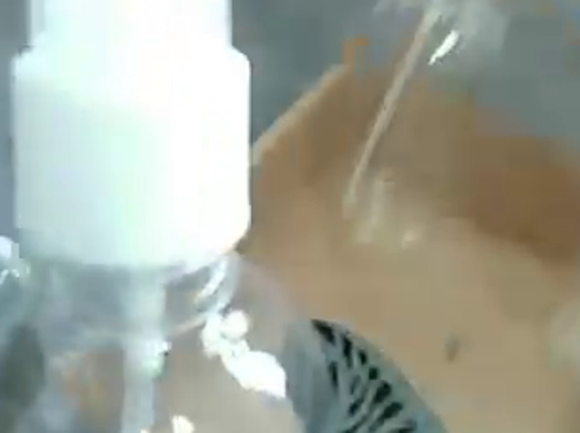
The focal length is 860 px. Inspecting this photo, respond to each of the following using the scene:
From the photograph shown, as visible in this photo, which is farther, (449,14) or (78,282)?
(449,14)

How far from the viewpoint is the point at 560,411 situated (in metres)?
0.276

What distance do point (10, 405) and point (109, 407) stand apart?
1.4 cm

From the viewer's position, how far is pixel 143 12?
0.067 meters

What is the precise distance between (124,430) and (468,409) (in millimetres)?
206

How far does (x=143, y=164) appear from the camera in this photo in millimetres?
71

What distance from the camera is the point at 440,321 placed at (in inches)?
11.52

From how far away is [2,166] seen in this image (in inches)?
12.73

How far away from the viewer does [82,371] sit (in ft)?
0.274

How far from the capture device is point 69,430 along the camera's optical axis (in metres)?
0.085

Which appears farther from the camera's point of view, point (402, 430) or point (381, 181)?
point (381, 181)

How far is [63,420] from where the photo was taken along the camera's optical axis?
0.280 ft

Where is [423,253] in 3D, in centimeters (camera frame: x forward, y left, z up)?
(30.9, -4.6, -1.3)

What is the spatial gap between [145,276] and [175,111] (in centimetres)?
1.6

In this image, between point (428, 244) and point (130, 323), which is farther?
point (428, 244)

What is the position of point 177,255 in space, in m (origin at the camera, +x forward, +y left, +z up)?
(0.076, 0.010, -0.003)

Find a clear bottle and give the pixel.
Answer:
(134, 378)

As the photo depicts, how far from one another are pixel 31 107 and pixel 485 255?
0.840 ft
